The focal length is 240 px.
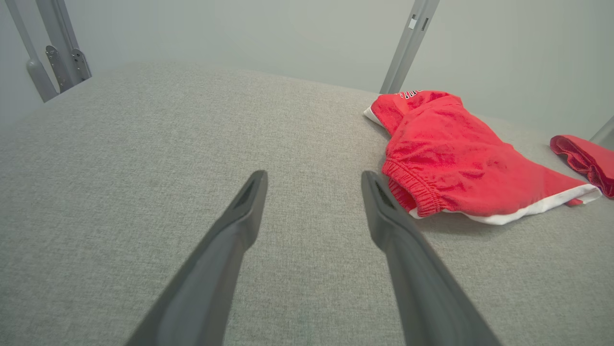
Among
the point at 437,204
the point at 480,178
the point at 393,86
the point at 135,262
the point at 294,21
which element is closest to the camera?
the point at 135,262

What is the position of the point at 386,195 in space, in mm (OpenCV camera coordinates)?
(29, 12, 87)

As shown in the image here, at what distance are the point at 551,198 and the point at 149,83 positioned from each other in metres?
0.550

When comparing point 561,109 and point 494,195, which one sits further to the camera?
point 561,109

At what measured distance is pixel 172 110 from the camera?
0.283 meters

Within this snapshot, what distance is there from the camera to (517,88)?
0.804 m

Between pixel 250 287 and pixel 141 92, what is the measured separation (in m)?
0.301

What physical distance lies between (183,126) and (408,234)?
0.868ft

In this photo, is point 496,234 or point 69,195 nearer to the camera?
point 69,195

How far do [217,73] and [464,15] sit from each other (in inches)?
28.46

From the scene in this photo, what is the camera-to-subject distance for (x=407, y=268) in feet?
0.212

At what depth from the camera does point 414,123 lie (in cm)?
25.5

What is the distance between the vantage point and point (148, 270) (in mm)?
152

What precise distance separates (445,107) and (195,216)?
298 mm

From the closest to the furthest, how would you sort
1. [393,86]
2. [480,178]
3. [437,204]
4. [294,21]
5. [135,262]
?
[135,262] < [437,204] < [480,178] < [294,21] < [393,86]

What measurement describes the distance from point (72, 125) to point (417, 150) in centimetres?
36.4

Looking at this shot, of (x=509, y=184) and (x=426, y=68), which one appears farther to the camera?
(x=426, y=68)

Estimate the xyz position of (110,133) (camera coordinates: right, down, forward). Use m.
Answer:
(-0.207, -0.032, 0.237)

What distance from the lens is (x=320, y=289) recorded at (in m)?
0.166

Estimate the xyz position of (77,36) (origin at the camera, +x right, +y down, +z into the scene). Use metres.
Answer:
(-0.688, -0.380, 0.652)

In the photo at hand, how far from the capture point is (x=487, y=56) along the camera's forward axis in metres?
0.740

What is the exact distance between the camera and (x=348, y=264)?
0.181 metres

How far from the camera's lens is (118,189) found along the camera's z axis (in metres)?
0.189
